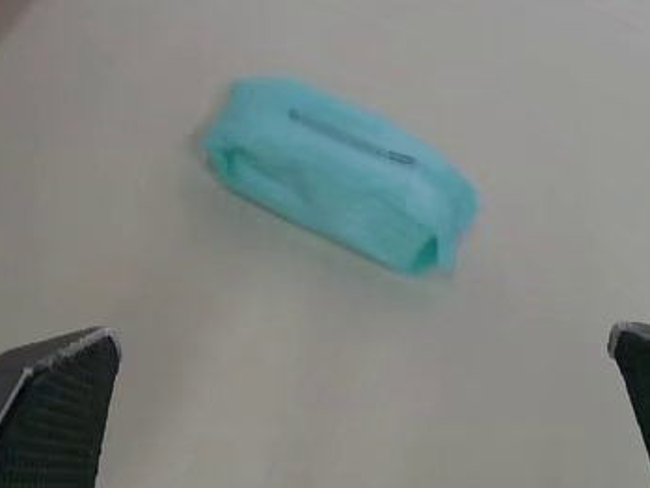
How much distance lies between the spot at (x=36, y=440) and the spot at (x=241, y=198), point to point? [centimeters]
19.0
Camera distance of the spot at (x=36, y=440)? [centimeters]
6.9
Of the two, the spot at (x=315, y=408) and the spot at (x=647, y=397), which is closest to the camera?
spot at (x=647, y=397)
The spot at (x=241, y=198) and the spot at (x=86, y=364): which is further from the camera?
spot at (x=241, y=198)
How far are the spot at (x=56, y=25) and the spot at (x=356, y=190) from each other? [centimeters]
12.9
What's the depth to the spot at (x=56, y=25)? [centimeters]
27.4
